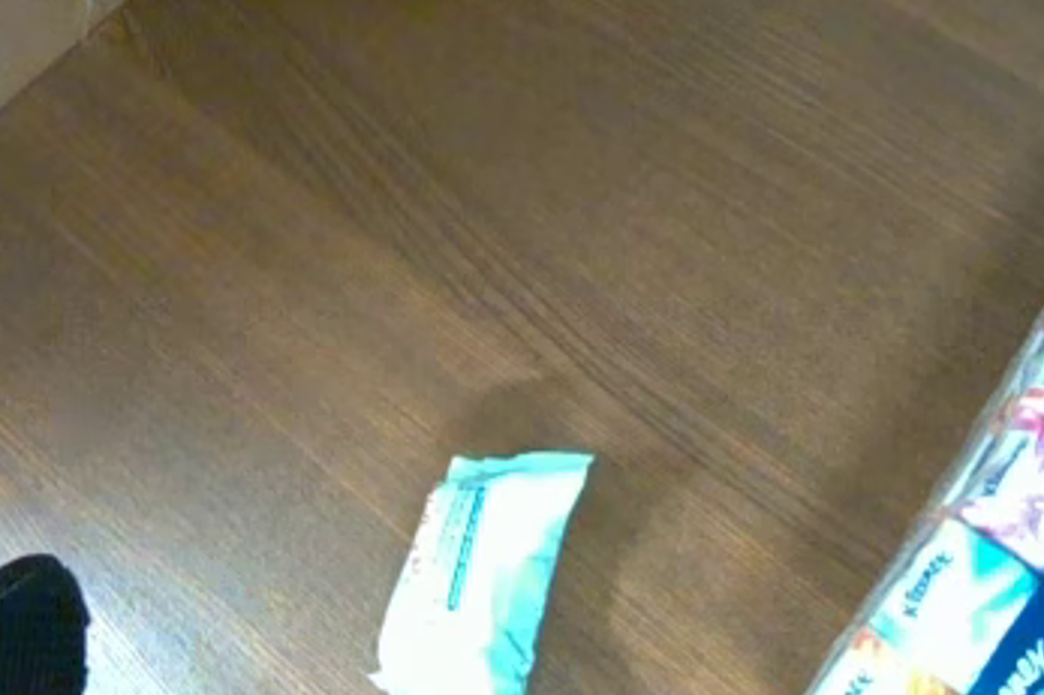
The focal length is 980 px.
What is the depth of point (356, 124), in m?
0.536
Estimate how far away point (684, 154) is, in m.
0.513
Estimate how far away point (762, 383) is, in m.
0.459
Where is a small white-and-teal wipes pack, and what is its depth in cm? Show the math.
Pixel: (479, 603)
Endpoints: (401, 576), (543, 616)
Span in pixels = sqrt((543 - 401)**2 + (616 - 576)**2) = 148 px
Physical span ~ 6.0 cm
Depth = focal length * physical span / span in pixels = 980 * 6.0 / 148 = 39.7 cm
